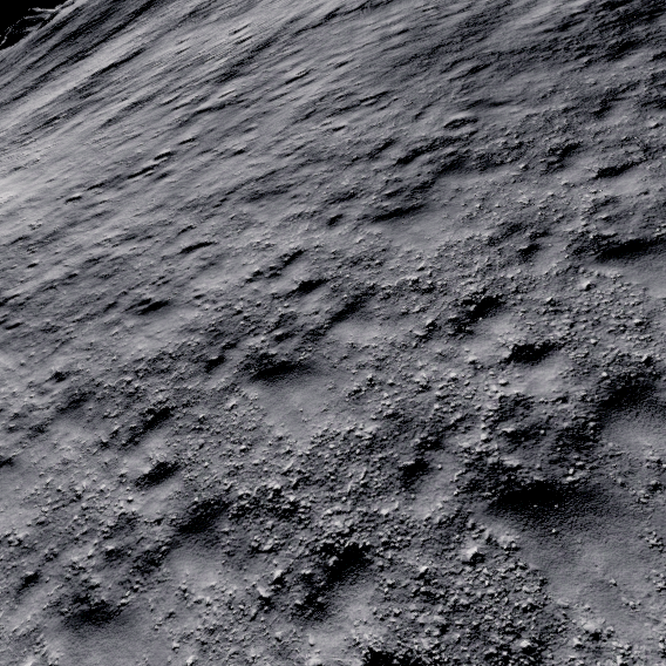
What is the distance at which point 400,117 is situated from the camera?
402 inches

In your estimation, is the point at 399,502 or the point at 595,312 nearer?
the point at 399,502

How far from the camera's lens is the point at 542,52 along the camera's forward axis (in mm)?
9833

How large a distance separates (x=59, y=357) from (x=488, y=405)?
910 cm

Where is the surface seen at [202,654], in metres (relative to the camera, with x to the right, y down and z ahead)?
(-1.52, 3.75, 4.30)

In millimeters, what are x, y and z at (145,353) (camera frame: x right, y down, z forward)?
(-3833, 435, 7776)

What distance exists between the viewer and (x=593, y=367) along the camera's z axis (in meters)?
4.78

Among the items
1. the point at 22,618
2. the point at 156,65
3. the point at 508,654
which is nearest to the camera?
the point at 508,654

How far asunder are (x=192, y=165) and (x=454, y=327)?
37.5ft

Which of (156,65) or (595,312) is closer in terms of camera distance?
(595,312)

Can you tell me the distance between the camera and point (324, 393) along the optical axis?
5859 millimetres

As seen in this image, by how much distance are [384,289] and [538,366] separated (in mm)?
2844

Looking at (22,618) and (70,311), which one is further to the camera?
(70,311)

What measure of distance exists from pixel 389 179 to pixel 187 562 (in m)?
8.21

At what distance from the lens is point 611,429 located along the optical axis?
14.2 ft

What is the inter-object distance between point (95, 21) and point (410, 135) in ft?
228

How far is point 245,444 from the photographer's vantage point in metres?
5.76

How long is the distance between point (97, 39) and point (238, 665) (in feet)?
213

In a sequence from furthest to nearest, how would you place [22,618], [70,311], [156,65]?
1. [156,65]
2. [70,311]
3. [22,618]

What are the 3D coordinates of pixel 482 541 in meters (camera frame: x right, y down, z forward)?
(1.67, 2.32, 4.09)

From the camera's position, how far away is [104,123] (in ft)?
71.4

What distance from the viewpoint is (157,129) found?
56.9 feet

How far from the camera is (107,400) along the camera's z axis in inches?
288
